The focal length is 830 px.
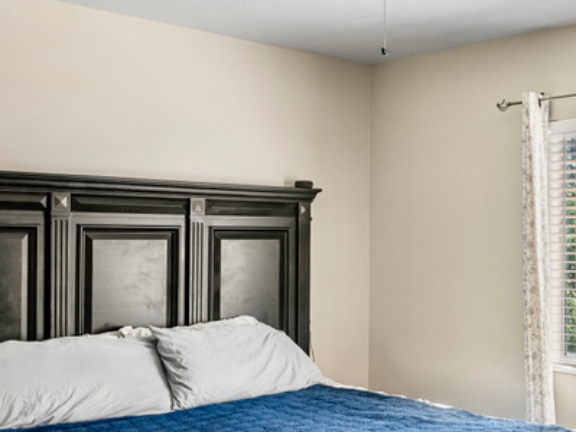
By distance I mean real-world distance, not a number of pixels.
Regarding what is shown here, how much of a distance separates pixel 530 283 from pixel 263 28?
1.85m

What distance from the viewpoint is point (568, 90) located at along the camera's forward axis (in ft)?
12.9

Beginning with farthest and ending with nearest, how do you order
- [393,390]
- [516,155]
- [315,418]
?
[393,390]
[516,155]
[315,418]

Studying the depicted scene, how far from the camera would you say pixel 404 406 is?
355 centimetres

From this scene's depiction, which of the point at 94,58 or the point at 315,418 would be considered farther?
the point at 94,58

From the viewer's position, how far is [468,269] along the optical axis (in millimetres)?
4451

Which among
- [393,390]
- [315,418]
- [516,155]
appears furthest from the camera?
[393,390]

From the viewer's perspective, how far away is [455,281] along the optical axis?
4521mm

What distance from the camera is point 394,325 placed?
492 cm

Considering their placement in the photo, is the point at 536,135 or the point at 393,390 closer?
the point at 536,135

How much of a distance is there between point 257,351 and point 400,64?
76.4 inches

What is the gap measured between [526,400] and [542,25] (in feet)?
6.12

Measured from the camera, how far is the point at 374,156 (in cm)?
510

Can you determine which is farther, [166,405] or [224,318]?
[224,318]

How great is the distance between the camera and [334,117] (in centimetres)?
500

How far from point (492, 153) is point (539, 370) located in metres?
1.17

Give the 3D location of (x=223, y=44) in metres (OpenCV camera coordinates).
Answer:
(-0.31, -0.90, 4.58)

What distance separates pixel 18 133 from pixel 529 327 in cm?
249

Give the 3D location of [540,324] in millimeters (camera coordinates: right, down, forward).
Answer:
(1222, 526, 3888)

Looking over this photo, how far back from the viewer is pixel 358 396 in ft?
12.4

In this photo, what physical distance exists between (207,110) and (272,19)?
2.12ft

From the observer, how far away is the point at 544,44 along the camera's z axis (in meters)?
4.07

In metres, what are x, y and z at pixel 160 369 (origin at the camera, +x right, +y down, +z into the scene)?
(-0.53, 0.67, 3.83)
